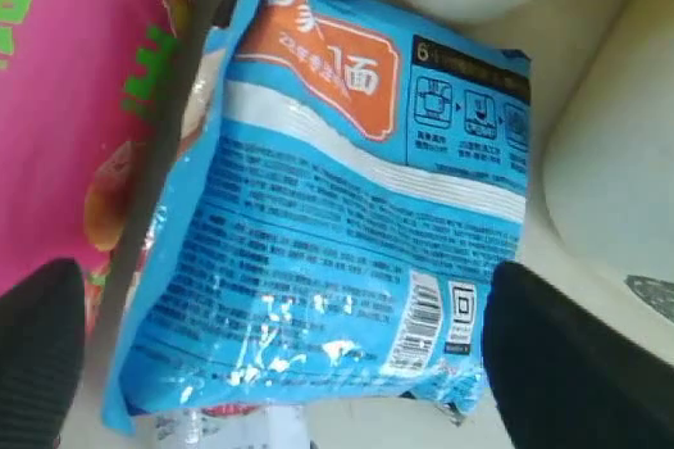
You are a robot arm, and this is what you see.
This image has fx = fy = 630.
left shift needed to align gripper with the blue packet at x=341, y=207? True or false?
False
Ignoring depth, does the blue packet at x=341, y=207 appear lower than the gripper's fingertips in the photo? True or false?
False
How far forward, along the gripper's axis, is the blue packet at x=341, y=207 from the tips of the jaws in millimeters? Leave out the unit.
53
